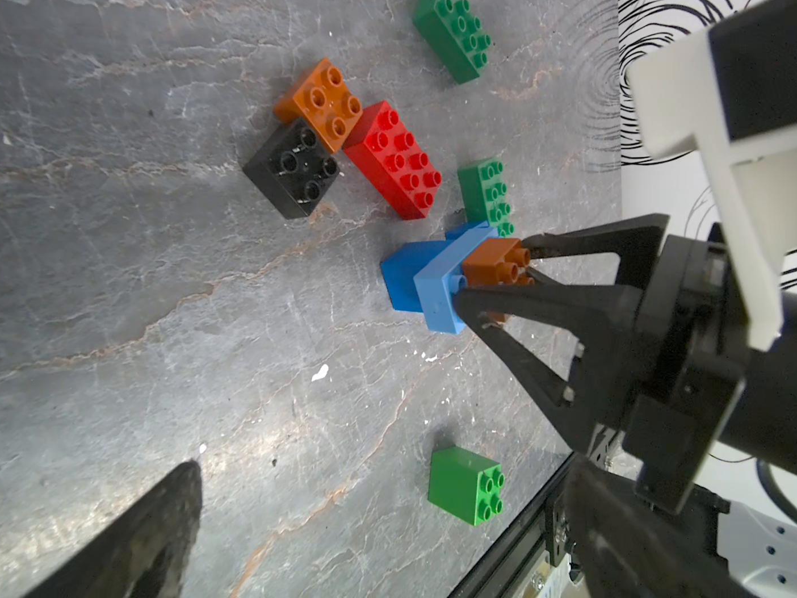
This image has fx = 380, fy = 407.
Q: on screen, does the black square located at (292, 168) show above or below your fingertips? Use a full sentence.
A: In the picture, the black square located at (292, 168) is above the fingertips.
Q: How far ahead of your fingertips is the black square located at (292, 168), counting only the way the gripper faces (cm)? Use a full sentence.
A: Measured along the approach axis, the fingertips are short of the black square located at (292, 168) by 10.7 centimeters.
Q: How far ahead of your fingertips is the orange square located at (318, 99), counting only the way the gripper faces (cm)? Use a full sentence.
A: Measured along the approach axis, the fingertips are short of the orange square located at (318, 99) by 13.3 centimeters.
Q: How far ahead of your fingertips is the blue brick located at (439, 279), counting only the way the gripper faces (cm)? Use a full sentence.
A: Measured along the approach axis, the fingertips are short of the blue brick located at (439, 279) by 10.6 centimeters.
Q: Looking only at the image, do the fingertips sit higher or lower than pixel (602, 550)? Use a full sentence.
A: The fingertips are higher in the image.
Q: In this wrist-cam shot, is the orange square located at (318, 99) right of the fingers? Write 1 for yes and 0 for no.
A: 0
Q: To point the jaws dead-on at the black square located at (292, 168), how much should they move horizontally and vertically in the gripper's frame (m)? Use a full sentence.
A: To center the black square located at (292, 168) on the tool axis, the gripper moves 0.040 meters left and 0.046 meters up.
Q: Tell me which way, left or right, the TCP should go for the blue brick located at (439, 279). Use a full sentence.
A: To reach the blue brick located at (439, 279), the hand has to go right.
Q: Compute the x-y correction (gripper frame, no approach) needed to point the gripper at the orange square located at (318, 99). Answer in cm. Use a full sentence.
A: The alignment correction needed for the orange square located at (318, 99) in the gripper's frame is 3.0 centimeters left and 7.0 centimeters up.
